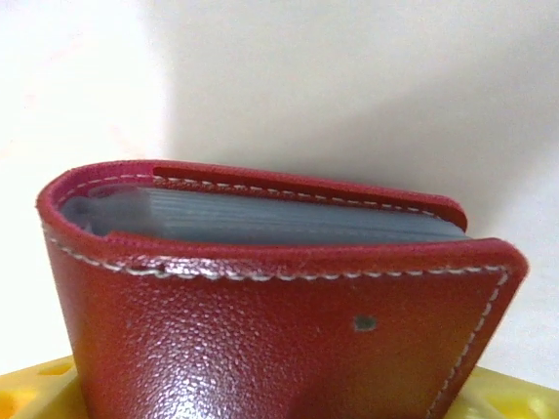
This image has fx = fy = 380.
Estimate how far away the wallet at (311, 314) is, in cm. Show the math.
Real size ≈ 6.3 cm
Edges: (63, 314), (503, 314)
Size in pixels = 503 - 63 = 440 px
Distance = focal length · real size / size in pixels = 380 · 6.3 / 440 = 5.4 cm
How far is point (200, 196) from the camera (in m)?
0.06
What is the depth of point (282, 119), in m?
0.08
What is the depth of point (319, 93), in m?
0.08
